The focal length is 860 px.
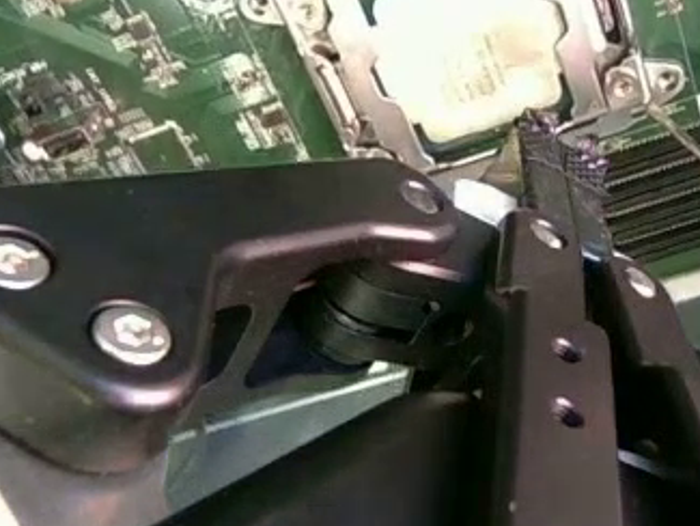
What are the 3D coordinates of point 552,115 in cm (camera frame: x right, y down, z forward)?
(5.4, -3.9, 22.1)

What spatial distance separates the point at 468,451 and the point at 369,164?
0.047m

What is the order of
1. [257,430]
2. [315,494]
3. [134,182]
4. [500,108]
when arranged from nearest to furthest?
[315,494]
[134,182]
[500,108]
[257,430]

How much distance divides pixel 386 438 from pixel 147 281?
2.6 cm

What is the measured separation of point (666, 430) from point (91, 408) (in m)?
0.059

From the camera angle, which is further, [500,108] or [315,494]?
[500,108]

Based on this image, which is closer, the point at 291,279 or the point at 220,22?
the point at 291,279

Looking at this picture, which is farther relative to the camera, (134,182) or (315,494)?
(134,182)

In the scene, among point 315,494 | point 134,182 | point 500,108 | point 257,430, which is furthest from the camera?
point 257,430

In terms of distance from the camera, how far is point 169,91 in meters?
0.238

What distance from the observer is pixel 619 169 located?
0.233 metres

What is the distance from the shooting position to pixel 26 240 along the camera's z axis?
8.0cm

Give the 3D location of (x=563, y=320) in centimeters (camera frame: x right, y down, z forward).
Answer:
(2.5, 0.7, 9.7)

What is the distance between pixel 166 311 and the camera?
79 mm

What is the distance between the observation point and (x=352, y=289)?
108mm

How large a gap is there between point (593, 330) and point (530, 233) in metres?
0.022

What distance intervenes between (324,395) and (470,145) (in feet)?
0.328

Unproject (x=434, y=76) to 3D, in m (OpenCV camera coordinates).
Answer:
(0.022, -0.048, 0.218)

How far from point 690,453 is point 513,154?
8.0 cm

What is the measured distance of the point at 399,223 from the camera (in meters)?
0.106

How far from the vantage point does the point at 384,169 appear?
0.116 meters

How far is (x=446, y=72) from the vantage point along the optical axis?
217 mm

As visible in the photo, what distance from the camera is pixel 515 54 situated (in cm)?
21.3
